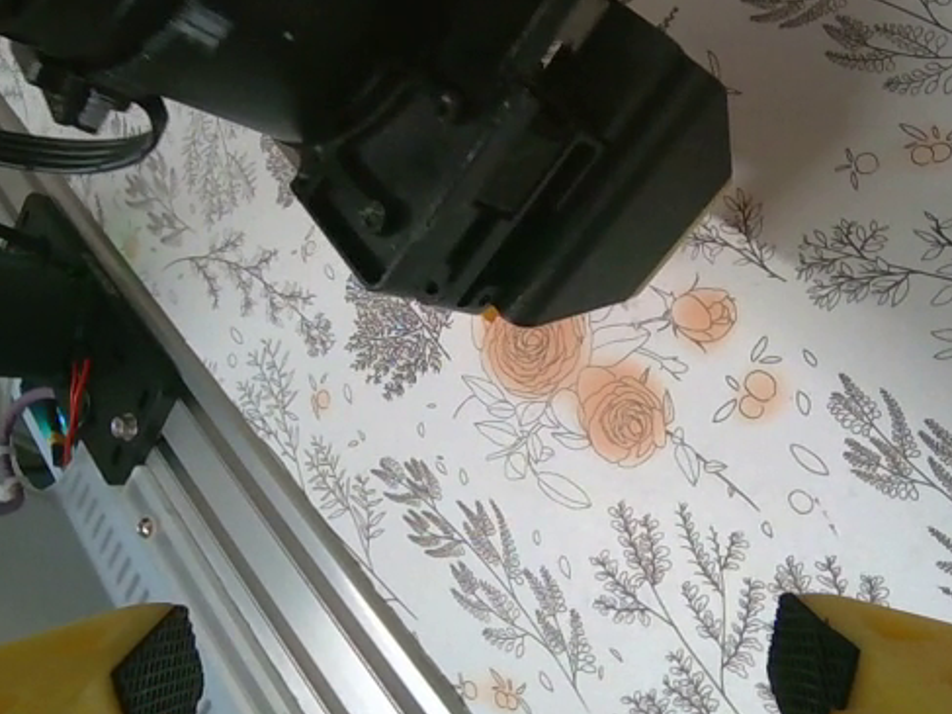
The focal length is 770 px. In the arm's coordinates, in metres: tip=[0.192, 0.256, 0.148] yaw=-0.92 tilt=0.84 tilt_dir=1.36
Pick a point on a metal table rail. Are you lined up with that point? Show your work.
Metal table rail: at (235, 540)
Spot straight below the gripper: (779, 538)
Gap right in the picture ≈ -0.230 m
Gap up in the picture ≈ -0.008 m
Picture right, in the arm's axes = (cos(yaw), sin(yaw)) = (cos(-0.92), sin(-0.92)) = (0.606, -0.796)
Picture up, in the arm's axes = (-sin(yaw), cos(yaw)) = (0.796, 0.606)
Move = gap right * picture right + gap up * picture up = -0.230 * (0.606, -0.796) + (-0.008) * (0.796, 0.606) = (-0.146, 0.178) m
Goal = tip + move = (0.192, 0.256) + (-0.146, 0.178) = (0.046, 0.434) m
Distance to move = sqrt((-0.146)^2 + 0.178^2) = 0.230 m
Lined up (within 0.02 m)? 0.230 >= 0.02, so no
